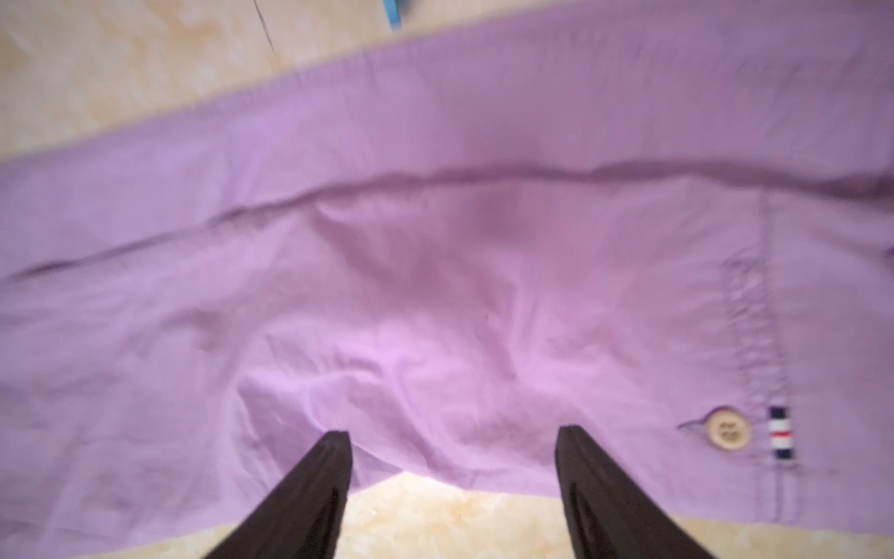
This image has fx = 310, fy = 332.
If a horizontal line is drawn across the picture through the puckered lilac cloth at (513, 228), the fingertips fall below it.
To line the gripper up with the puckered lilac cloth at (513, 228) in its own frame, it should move 36 mm to the right and 33 mm up.
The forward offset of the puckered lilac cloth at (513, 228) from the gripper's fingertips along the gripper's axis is 105 mm.
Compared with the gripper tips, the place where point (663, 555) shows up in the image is lower.
